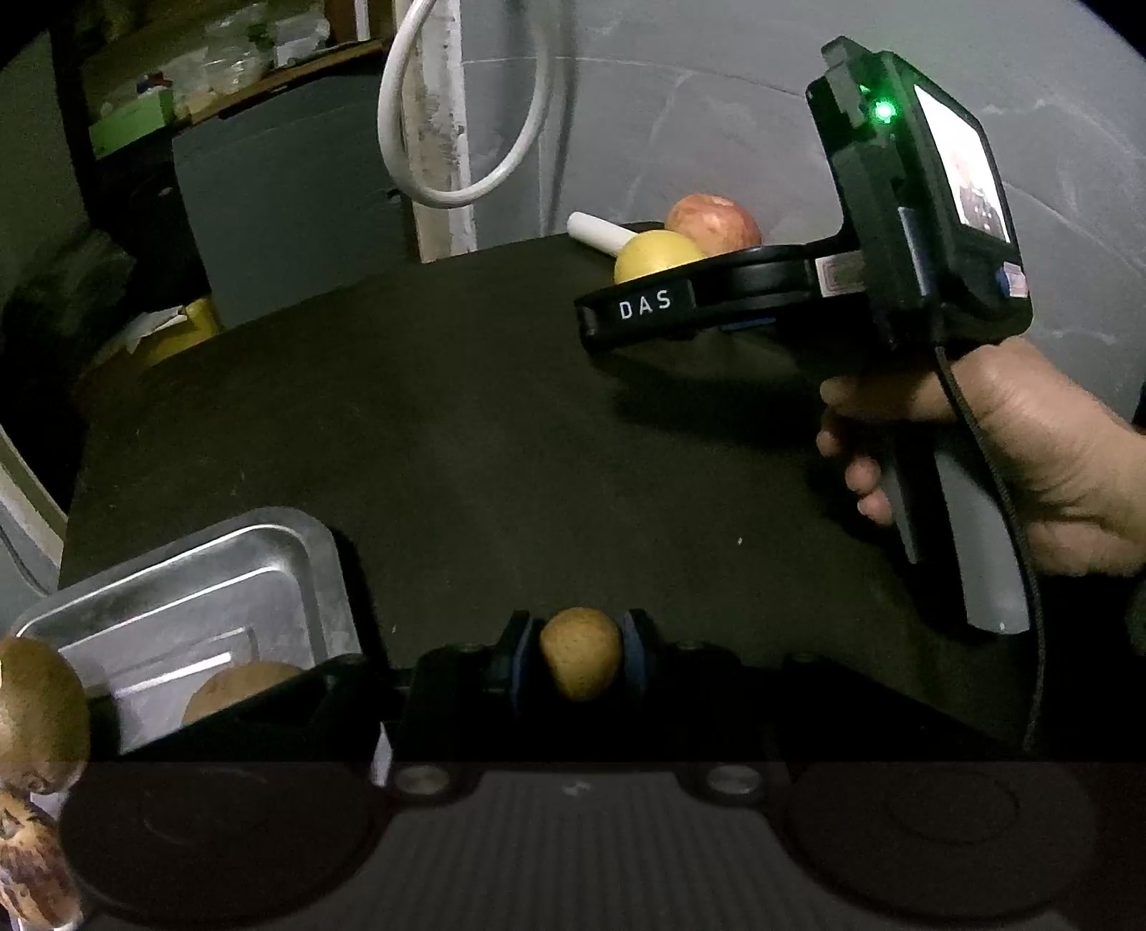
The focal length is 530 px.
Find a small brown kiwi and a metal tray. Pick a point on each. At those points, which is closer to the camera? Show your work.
Small brown kiwi: pixel (579, 638), depth ~ 12.3 cm
Metal tray: pixel (252, 586), depth ~ 17.9 cm
Depths: 12.3 < 17.9
Closer to the camera: small brown kiwi
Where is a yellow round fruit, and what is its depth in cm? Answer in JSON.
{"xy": [654, 250], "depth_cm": 26.3}
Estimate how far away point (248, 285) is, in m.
0.792
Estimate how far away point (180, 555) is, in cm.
17.1
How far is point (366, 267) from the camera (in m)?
0.907
